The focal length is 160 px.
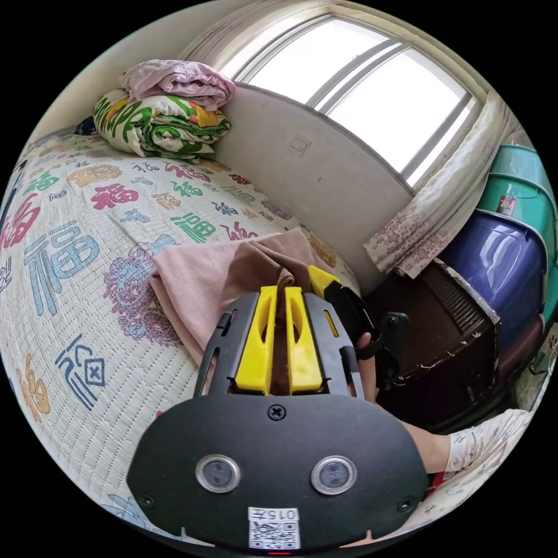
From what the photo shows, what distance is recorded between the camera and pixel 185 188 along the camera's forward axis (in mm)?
523

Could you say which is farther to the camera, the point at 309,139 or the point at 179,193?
the point at 309,139

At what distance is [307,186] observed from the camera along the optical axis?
93.9cm

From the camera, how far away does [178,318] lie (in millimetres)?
211

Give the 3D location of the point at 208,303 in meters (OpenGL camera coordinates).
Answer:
(-0.110, -0.028, -0.237)

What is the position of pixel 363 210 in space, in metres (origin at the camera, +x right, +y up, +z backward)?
(0.530, 0.472, -0.891)

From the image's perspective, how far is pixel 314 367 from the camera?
67mm

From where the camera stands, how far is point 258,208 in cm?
80.3

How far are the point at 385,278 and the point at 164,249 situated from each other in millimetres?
1211

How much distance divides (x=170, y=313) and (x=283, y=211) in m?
0.944

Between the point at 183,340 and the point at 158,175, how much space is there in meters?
0.697

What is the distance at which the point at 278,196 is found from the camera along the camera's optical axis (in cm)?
102.1

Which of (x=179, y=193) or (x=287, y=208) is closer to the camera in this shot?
(x=179, y=193)

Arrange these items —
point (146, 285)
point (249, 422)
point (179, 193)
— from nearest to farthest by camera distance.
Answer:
1. point (249, 422)
2. point (146, 285)
3. point (179, 193)

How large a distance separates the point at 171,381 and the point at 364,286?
1189mm

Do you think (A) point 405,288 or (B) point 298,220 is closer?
(A) point 405,288

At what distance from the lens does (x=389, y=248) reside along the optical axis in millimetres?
744

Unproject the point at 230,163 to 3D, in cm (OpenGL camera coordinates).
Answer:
(-36.8, 89.9, -98.2)

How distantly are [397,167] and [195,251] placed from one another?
145.4cm

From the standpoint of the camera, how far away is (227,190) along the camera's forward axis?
74.7 centimetres

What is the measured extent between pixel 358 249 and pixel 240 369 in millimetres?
1115

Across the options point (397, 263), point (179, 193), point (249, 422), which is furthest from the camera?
point (397, 263)

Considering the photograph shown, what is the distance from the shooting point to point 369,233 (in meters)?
0.937
